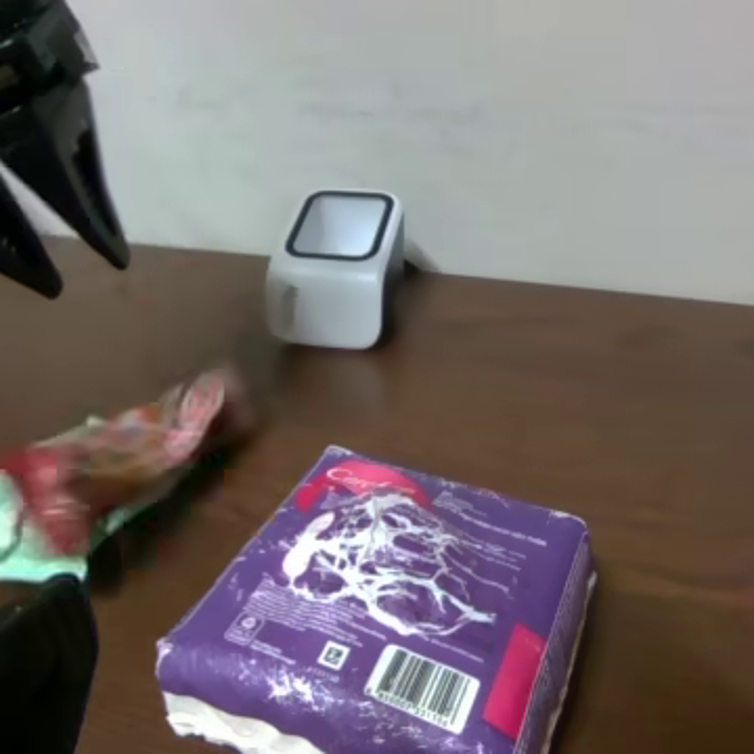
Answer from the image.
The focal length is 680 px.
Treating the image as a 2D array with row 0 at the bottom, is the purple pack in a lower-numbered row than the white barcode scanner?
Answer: yes
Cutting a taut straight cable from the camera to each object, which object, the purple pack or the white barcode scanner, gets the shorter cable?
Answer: the purple pack
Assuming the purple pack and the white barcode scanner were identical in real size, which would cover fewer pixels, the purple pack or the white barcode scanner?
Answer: the white barcode scanner
